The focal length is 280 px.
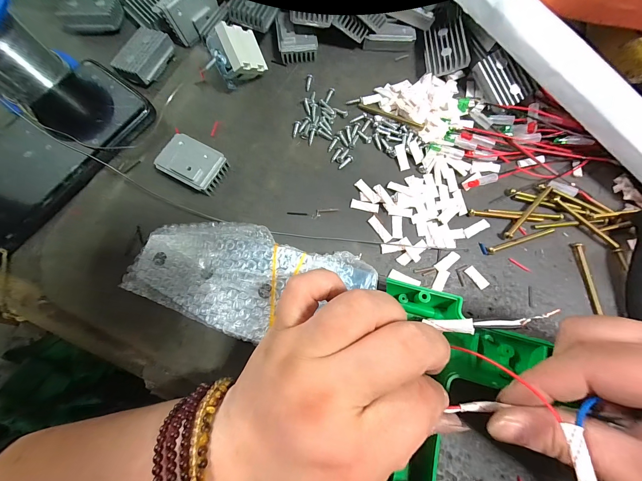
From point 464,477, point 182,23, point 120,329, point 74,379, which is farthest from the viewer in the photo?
point 74,379

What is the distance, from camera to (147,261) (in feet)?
0.601

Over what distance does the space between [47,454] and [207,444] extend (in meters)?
0.104

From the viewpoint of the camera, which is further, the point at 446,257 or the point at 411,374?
the point at 446,257

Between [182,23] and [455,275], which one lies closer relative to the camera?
[455,275]

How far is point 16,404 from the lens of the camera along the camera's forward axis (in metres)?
0.573

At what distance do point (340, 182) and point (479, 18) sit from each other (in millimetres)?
163

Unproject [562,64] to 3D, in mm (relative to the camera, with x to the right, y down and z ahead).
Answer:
(173, -126, 197)

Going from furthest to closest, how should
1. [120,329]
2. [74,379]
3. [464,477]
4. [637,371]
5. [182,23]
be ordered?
[74,379], [182,23], [120,329], [464,477], [637,371]

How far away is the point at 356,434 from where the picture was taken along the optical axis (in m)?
0.098

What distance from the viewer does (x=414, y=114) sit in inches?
8.89

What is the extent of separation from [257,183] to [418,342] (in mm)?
165

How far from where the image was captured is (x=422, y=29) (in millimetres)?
240

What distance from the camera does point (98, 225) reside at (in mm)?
200

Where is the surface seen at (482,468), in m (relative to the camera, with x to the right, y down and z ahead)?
(0.100, 0.141, 0.170)

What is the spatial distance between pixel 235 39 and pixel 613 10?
275 mm

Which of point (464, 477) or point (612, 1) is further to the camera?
point (612, 1)

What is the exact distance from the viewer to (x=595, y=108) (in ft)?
0.645

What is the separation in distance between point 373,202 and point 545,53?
162 mm

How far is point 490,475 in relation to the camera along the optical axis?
0.557 ft

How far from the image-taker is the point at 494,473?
0.557 feet

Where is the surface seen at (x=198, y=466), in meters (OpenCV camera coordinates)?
(-0.055, 0.101, 0.123)

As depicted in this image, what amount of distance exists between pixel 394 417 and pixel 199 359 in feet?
0.437
